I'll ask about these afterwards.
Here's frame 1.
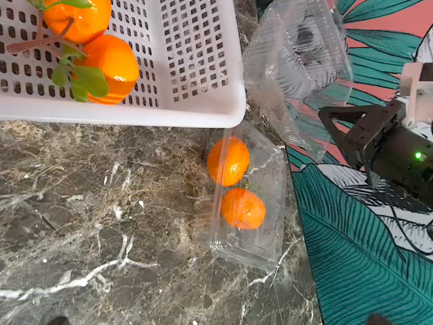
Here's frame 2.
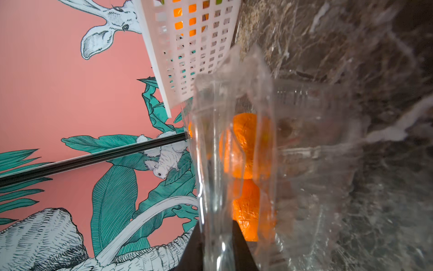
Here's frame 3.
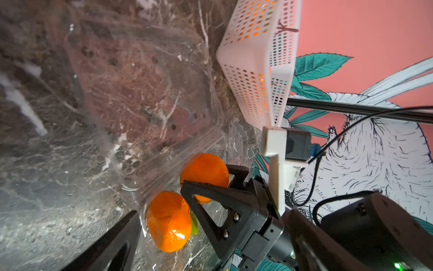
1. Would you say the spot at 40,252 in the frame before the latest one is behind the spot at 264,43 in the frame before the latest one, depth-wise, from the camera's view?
Yes.
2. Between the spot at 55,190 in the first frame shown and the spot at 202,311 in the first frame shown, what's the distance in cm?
22.9 centimetres.
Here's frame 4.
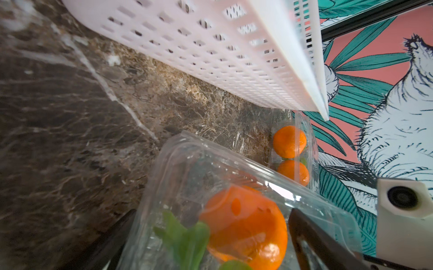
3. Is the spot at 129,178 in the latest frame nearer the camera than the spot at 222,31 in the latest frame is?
No.
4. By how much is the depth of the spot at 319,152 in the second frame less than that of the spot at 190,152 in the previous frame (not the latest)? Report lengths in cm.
15.7 centimetres.
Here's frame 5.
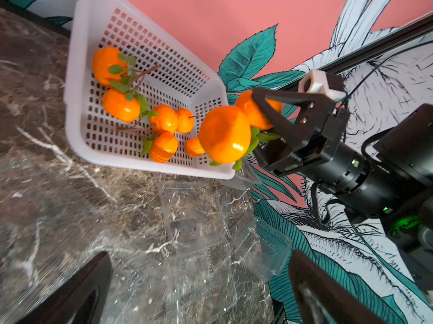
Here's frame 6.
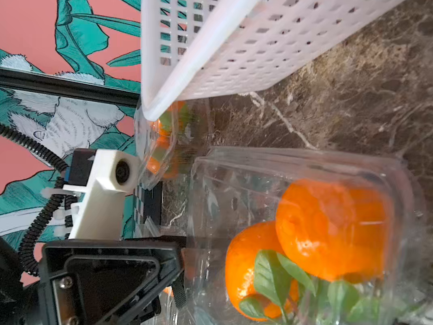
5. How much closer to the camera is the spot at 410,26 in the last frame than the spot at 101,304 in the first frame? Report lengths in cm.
14.9 centimetres.
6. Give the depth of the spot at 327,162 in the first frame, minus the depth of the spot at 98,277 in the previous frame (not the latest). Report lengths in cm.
55.3 centimetres.
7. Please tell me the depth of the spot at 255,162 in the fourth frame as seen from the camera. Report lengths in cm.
26.2 centimetres.
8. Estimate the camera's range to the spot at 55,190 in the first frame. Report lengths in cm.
27.5 centimetres.
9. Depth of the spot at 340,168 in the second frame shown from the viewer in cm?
10.5 centimetres.
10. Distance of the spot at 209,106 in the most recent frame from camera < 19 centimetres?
No.
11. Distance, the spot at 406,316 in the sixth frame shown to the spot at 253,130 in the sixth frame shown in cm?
19.4 centimetres.
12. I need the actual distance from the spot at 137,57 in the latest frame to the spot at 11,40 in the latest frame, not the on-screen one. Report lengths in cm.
22.7 centimetres.
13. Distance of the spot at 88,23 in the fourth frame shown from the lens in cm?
8.4 centimetres.
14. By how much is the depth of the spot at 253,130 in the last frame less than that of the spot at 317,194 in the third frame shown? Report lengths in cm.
40.3 centimetres.
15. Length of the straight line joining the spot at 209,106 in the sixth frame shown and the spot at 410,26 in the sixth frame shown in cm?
26.9 centimetres.
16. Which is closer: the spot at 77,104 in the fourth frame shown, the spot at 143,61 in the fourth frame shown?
The spot at 77,104 in the fourth frame shown.
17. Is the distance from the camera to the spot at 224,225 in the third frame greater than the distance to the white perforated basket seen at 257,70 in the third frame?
No.
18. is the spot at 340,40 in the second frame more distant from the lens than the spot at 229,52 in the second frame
No.
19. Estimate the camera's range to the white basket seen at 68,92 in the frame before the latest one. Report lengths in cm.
18.7 centimetres.
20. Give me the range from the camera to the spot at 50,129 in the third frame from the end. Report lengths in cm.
7.8 centimetres.
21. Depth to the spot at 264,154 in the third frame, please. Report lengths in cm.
17.1 centimetres.
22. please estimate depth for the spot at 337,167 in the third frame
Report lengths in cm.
67.6 centimetres.
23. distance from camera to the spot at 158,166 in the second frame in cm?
76.5 centimetres.
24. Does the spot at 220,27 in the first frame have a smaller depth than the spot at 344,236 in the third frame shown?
No.
